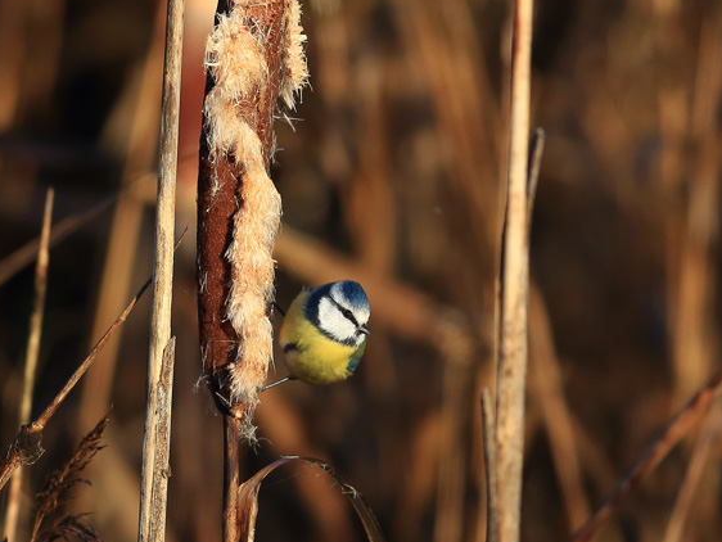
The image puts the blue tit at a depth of 0.71 m.
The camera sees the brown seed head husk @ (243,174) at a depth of 0.63 m.
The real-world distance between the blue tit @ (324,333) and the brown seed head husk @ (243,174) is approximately 0.11 m.
